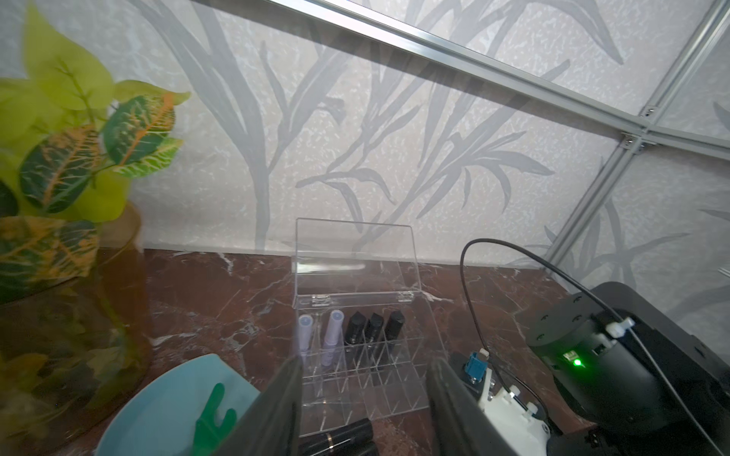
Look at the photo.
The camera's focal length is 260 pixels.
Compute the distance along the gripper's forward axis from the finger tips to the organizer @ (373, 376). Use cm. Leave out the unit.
16.0
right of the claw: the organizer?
Yep
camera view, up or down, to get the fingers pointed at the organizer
down
